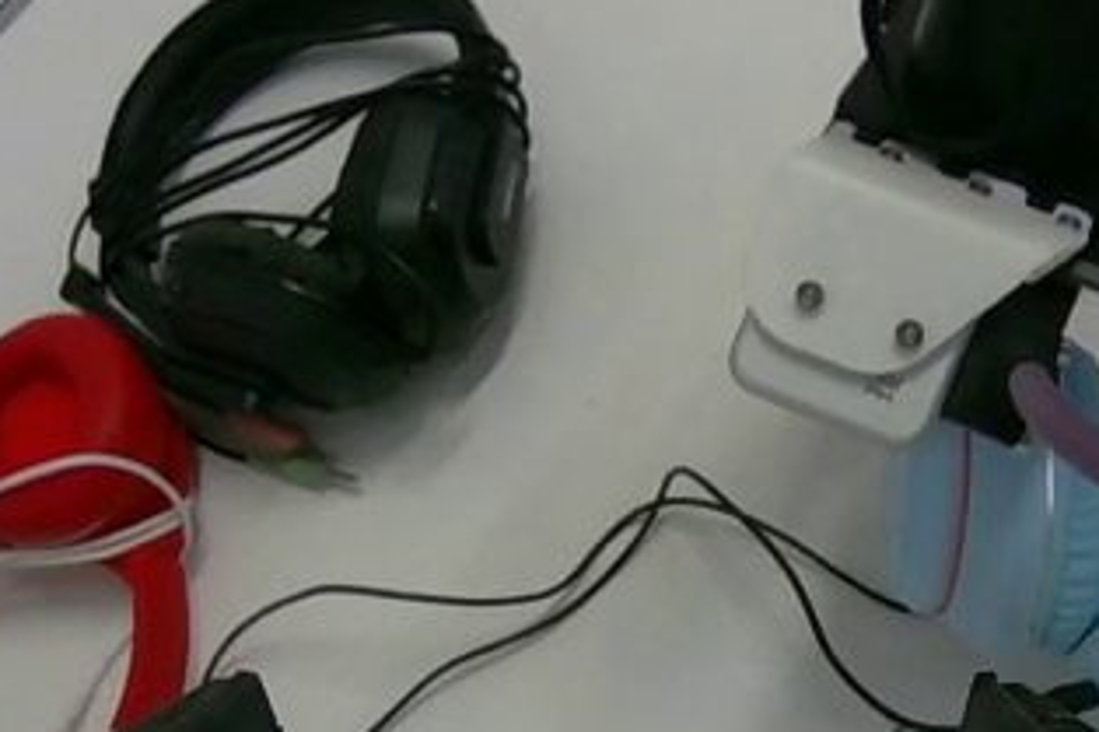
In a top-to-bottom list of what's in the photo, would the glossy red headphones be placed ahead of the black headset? No.
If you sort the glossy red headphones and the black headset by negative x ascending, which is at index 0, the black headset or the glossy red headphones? The black headset.
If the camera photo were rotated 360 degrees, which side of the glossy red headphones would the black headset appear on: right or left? Right.
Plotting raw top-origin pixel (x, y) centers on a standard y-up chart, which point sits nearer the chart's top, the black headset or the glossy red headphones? The glossy red headphones.
